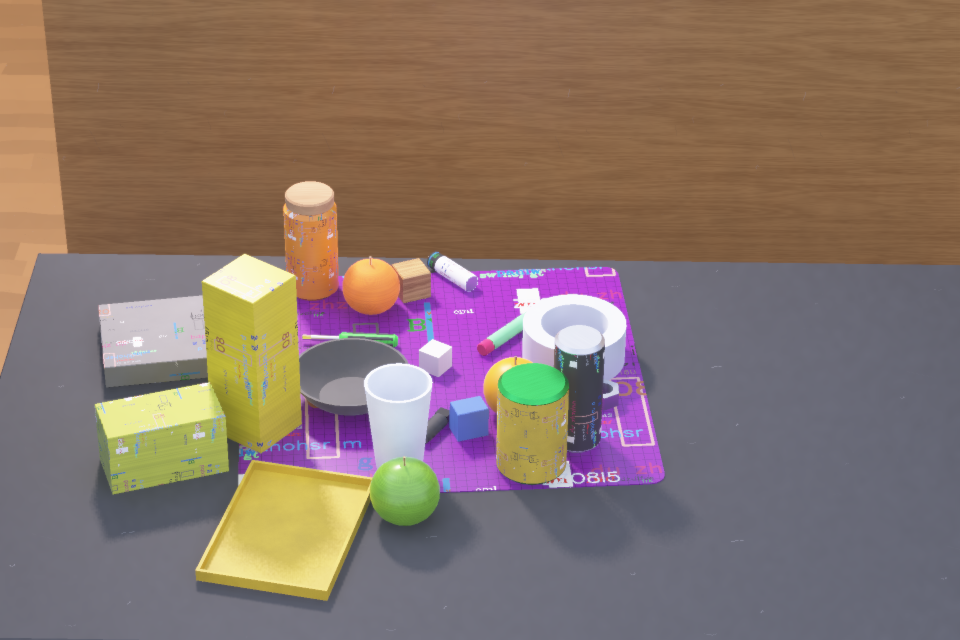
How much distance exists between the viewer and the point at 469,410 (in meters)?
2.564

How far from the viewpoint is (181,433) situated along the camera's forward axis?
2.485 metres

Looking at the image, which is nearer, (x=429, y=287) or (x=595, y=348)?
(x=595, y=348)

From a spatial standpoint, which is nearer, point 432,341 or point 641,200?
point 432,341

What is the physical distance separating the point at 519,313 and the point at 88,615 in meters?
0.686

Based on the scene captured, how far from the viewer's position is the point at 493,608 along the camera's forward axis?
235.2 centimetres

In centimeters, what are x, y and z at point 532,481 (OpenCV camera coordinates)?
(5.5, 16.9, 250.7)

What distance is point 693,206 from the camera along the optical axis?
309.9cm

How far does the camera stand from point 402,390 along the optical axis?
252.4cm

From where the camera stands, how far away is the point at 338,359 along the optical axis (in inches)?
105.24

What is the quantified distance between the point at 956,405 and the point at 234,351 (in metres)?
0.796

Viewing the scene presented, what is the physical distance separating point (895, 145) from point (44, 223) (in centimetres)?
206.5

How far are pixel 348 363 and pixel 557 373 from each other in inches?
11.43

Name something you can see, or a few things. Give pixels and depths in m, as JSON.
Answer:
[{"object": "can", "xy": [532, 423], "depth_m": 2.466}, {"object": "cup", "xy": [398, 410], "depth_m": 2.461}]

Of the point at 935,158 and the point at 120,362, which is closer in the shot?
the point at 120,362

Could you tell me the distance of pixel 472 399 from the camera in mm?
2580

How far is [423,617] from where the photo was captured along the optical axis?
7.678 feet

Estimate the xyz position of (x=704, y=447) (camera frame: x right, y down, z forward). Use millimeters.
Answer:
(241, 137, 2575)
